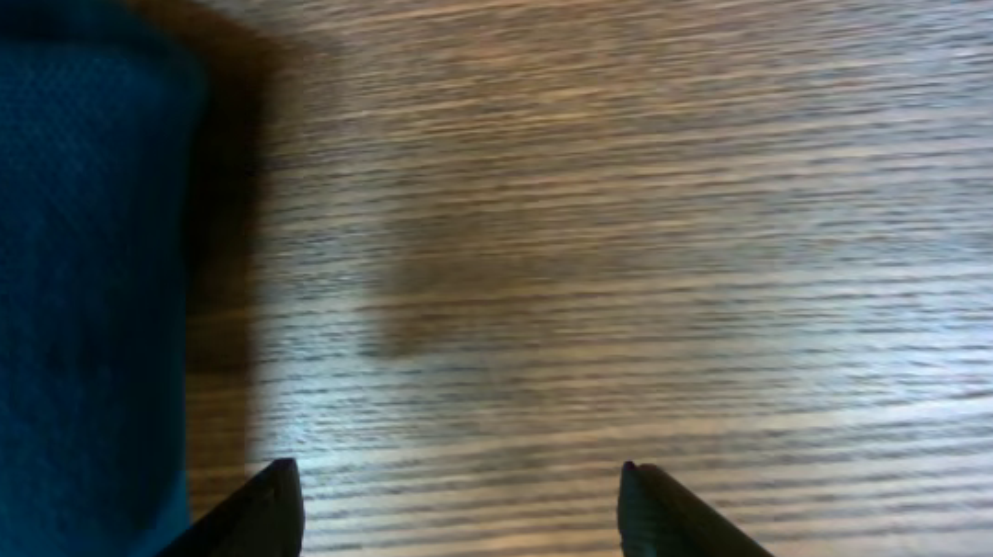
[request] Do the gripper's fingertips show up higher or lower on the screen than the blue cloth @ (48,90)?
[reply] lower
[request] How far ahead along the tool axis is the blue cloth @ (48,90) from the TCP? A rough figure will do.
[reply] 1 centimetre
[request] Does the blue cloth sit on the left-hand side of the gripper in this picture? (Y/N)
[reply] Y
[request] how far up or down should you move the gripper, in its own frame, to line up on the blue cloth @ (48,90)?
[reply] up: 6.0 cm
